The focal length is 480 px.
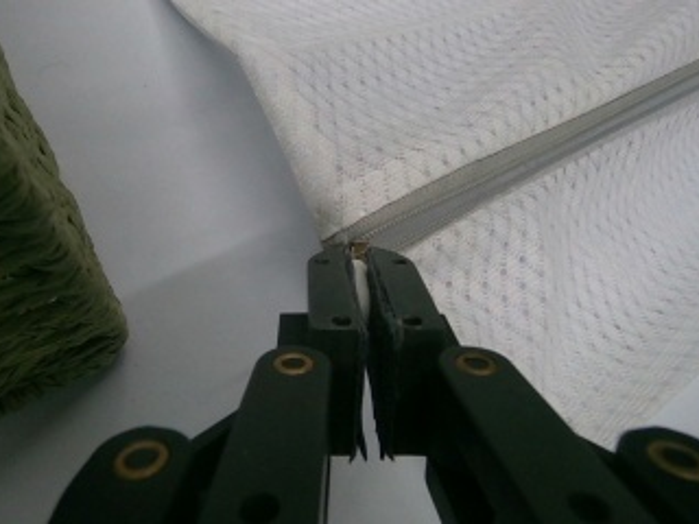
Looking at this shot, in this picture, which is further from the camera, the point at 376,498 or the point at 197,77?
the point at 197,77

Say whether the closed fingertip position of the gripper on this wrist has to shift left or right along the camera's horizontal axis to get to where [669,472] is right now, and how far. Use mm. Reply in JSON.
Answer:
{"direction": "right", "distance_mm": 38}

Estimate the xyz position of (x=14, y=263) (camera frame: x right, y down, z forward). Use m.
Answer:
(-0.045, 0.000, 0.060)

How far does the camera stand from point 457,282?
0.462 feet

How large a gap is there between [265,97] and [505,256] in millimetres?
92

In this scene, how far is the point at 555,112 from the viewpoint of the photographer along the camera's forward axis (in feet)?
0.618

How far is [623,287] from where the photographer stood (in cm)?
16.9

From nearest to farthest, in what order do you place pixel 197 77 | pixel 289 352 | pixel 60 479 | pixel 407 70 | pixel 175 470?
pixel 175 470, pixel 289 352, pixel 60 479, pixel 197 77, pixel 407 70

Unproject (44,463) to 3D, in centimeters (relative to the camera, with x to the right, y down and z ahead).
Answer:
(-6.9, 4.6, 10.1)

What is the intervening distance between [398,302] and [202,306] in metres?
0.062

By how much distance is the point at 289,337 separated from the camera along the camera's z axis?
0.085 meters

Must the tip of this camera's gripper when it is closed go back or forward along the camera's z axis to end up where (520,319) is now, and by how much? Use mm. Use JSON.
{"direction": "forward", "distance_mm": 28}

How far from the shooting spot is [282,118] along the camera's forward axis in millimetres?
149

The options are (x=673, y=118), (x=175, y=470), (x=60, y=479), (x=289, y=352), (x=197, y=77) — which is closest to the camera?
(x=175, y=470)

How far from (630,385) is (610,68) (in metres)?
0.133

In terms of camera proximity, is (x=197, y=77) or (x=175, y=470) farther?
(x=197, y=77)

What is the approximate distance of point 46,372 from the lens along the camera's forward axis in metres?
0.094

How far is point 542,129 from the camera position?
0.602 feet

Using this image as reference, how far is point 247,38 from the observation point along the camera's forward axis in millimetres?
161

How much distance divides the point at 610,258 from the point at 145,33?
0.587 feet

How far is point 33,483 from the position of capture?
9.9 cm

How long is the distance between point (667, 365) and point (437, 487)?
0.400ft

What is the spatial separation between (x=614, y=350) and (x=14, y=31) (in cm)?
21.9

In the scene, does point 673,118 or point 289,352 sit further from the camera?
point 673,118

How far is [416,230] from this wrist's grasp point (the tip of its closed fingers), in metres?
0.042

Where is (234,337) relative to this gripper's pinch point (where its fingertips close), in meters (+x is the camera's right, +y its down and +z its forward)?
(-0.030, 0.013, 0.010)

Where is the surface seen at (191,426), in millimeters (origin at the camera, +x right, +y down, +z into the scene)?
(-39, 40, 112)
